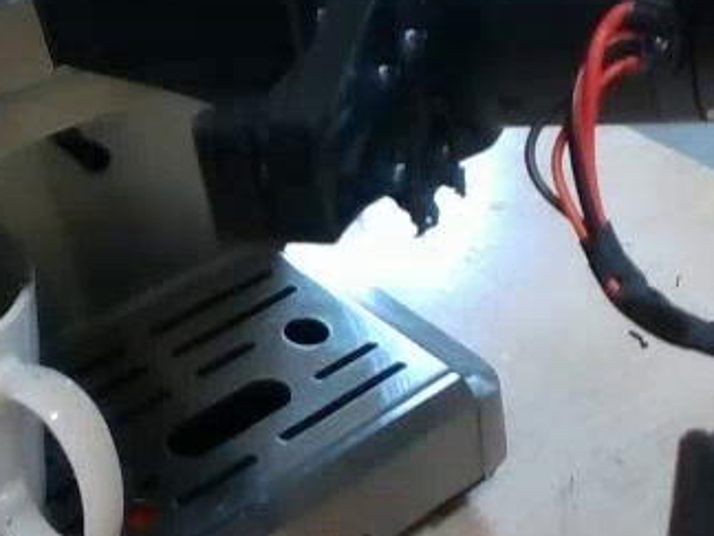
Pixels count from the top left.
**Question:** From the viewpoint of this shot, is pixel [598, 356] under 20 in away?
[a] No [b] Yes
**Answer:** [a] No

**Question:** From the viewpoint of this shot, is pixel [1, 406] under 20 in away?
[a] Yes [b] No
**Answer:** [a] Yes

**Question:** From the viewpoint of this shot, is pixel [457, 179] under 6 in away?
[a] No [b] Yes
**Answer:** [a] No

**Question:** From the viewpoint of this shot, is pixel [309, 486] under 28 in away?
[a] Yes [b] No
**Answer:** [a] Yes

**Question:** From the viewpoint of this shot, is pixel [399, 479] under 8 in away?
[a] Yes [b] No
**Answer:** [b] No

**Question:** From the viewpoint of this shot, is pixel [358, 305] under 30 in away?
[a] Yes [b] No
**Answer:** [a] Yes

